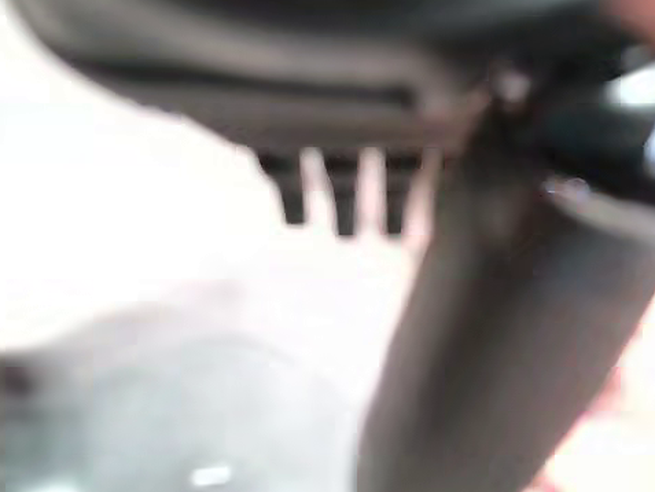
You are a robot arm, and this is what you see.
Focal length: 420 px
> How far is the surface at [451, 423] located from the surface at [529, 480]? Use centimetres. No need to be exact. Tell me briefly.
Roughly 3 centimetres.
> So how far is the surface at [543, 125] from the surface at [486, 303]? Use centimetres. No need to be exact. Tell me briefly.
Looks like 3 centimetres.
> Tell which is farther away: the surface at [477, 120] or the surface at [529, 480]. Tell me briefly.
Looks like the surface at [529, 480].
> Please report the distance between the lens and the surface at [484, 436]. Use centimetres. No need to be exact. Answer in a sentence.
The camera is 8 centimetres from the surface at [484, 436].
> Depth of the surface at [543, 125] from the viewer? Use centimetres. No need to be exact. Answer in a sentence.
Its depth is about 5 centimetres.
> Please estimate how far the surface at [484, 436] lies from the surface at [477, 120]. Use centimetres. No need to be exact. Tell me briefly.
Looks like 7 centimetres.
